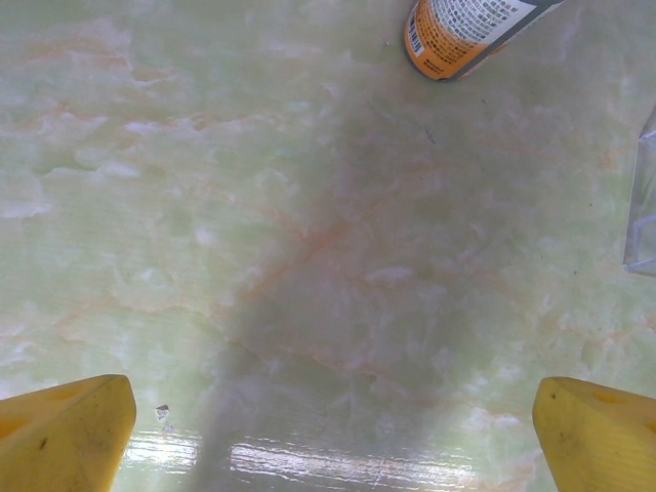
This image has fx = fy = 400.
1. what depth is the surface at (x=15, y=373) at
Its depth is about 198 mm.
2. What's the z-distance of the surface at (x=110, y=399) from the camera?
Somewhere near 87 mm.
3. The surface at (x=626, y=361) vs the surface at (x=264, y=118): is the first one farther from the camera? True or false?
true
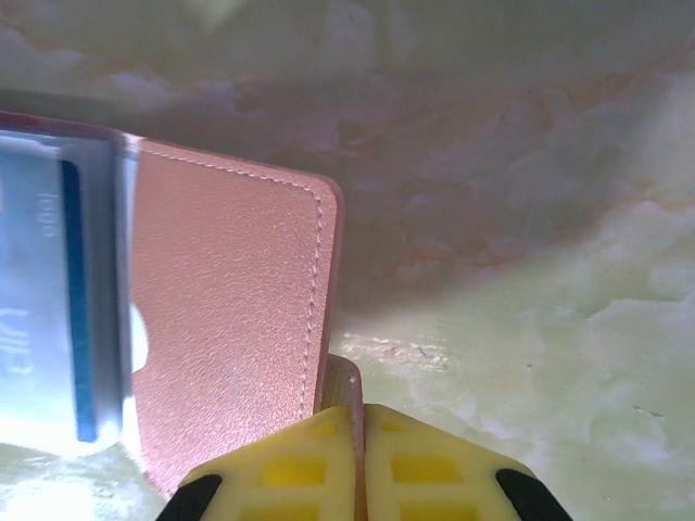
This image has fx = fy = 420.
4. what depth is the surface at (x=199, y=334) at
Its depth is about 121 mm.
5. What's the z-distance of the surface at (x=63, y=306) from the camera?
Somewhere near 116 mm.
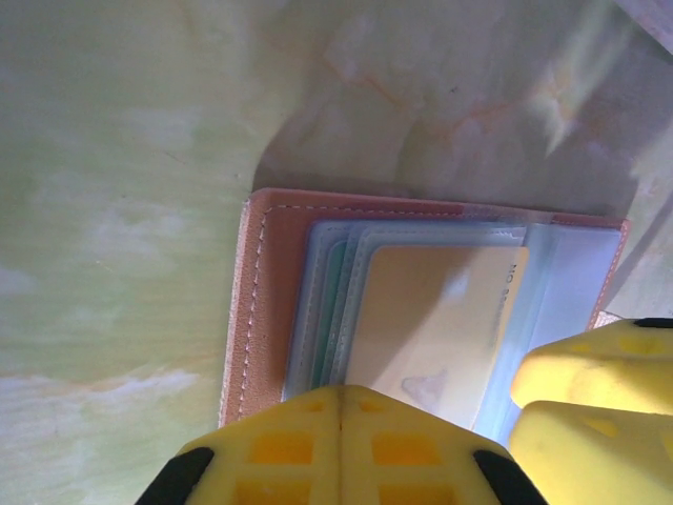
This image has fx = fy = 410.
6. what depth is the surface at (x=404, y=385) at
Its depth is about 109 mm.
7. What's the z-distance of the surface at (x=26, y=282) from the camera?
Somewhere near 63 mm.
